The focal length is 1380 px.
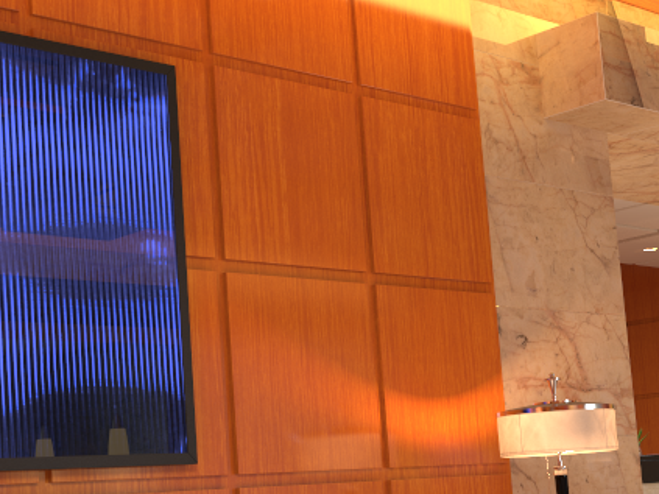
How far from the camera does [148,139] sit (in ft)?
16.2

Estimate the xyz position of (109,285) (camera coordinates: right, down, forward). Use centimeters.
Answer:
(-75, 13, 469)

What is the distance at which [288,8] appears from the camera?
18.4 feet

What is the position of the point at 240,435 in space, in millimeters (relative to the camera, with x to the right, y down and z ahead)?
(-326, 693, 5036)

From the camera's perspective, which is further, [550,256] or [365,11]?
[550,256]

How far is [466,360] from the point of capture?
19.7ft

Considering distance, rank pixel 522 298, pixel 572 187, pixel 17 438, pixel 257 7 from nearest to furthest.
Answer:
pixel 17 438
pixel 257 7
pixel 522 298
pixel 572 187

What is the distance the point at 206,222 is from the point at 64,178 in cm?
66

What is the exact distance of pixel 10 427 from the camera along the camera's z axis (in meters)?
4.31

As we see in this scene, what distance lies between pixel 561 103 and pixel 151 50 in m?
2.38

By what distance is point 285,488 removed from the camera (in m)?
5.15

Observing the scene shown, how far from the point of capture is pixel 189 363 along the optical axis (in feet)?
15.9

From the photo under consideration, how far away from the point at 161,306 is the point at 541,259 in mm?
2362

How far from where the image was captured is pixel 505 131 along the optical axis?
6.55 m

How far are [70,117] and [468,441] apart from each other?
229 cm

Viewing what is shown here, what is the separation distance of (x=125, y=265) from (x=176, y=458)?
0.69 meters

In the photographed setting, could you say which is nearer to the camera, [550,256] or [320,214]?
[320,214]

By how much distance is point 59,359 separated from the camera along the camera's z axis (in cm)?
449

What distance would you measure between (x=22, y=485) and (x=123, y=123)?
1.32 m

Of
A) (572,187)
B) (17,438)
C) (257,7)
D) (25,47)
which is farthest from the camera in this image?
(572,187)

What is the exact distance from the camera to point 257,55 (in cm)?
545

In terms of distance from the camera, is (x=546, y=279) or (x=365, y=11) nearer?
(x=365, y=11)

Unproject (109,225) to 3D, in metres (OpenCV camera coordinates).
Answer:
(-0.76, -0.07, 4.73)
